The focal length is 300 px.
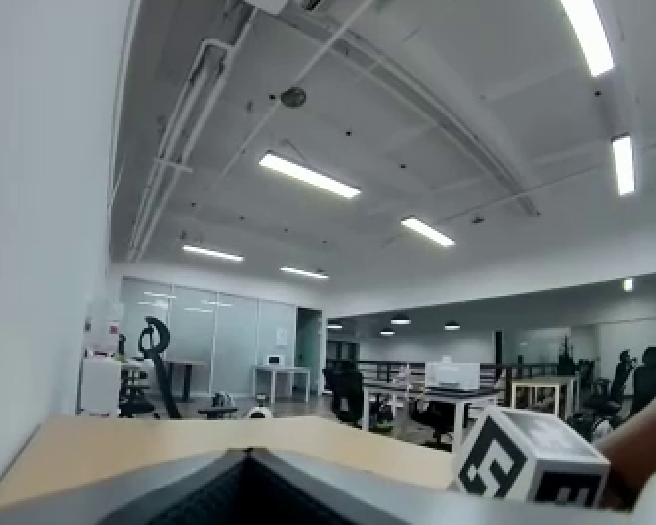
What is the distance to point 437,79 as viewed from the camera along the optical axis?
2401 millimetres

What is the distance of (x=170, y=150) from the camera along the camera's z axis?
2123mm

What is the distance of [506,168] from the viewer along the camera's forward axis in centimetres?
346.8

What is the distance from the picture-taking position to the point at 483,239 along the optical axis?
4.965m

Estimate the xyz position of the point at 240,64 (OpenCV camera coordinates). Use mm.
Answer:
(-612, -1626, 2159)

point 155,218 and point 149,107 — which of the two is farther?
point 155,218

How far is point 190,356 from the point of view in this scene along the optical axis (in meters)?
3.789

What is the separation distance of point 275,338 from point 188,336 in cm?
131.6

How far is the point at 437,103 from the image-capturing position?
2525 millimetres

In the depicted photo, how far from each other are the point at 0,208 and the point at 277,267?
4.458 meters

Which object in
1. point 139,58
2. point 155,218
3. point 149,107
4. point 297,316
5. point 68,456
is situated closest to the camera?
point 68,456

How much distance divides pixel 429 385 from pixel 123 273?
4070 millimetres

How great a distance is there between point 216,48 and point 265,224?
3.452m

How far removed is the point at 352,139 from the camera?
318.4 centimetres

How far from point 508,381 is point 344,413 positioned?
9.088ft

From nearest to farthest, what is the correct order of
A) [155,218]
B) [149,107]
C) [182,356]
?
[149,107] < [155,218] < [182,356]

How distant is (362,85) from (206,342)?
3702 millimetres

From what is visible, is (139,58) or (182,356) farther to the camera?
(182,356)

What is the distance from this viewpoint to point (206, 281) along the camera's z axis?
423.8cm

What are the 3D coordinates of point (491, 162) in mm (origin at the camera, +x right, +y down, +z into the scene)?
(1887, -1149, 3397)

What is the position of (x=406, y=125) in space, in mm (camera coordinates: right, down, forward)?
(812, -1364, 2997)

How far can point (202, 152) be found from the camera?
122.75 inches

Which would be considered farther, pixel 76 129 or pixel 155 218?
pixel 155 218
